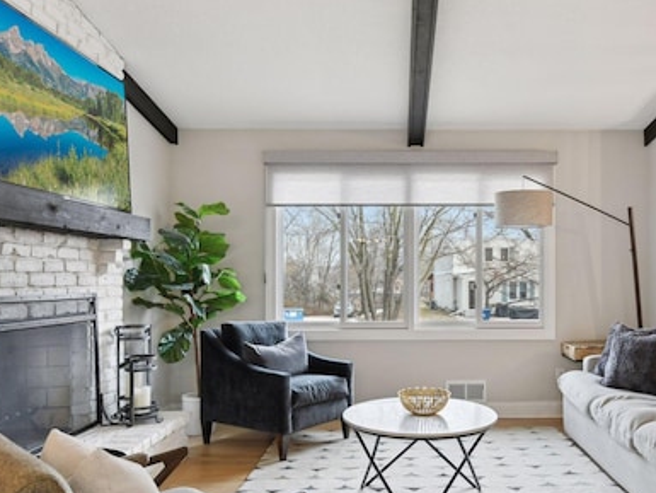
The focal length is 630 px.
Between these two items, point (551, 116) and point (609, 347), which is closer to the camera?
point (609, 347)

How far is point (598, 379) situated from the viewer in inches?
153

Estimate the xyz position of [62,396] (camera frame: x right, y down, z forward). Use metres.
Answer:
(-1.46, 0.84, 3.69)

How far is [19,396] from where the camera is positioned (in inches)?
129

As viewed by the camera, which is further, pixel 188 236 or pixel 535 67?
pixel 188 236

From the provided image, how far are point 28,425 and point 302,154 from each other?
2.82 m

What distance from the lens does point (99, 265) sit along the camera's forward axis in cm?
415

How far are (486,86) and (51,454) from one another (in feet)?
12.1

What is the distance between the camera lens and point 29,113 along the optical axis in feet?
10.7

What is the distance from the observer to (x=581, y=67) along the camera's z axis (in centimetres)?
410

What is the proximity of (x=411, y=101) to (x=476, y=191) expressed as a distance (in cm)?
99

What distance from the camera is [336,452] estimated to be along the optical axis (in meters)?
4.10

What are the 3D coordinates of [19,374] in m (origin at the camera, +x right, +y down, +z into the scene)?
(-1.50, 0.64, 3.29)

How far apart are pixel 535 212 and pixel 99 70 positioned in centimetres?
281

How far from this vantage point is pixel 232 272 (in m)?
4.99

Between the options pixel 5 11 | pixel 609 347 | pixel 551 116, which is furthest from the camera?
pixel 551 116

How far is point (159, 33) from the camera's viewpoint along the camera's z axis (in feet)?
13.4

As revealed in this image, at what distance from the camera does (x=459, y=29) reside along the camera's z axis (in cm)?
376

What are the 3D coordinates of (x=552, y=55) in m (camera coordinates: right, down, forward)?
(1.46, -1.24, 3.99)

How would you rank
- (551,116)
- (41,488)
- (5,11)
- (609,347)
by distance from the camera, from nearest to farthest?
(41,488) < (5,11) < (609,347) < (551,116)

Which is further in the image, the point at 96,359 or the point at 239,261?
the point at 239,261

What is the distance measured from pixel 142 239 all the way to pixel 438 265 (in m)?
2.32

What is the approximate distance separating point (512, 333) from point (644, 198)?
157 centimetres
